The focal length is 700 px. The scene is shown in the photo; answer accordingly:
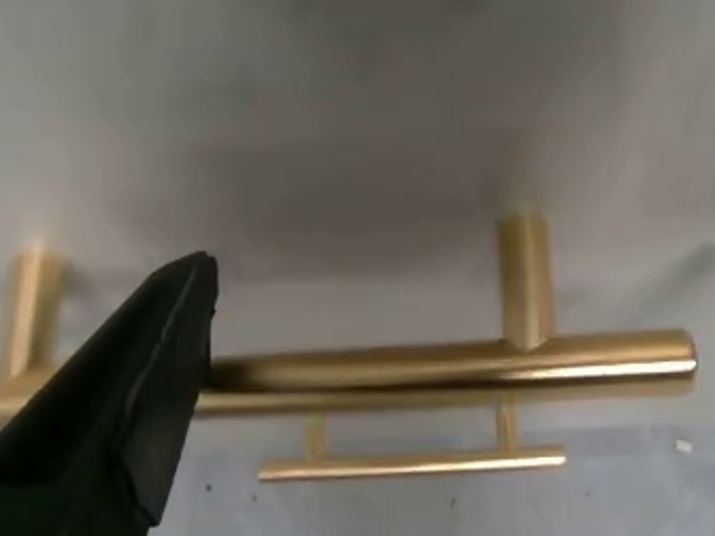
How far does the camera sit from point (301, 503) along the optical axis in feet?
1.70

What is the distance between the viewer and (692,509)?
0.46 m

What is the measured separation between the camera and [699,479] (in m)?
0.47

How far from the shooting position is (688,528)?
45.7 centimetres

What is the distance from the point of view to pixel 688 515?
0.46 metres

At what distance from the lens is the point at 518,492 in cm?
48.8

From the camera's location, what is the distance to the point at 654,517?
0.46m

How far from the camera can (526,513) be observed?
48.2cm
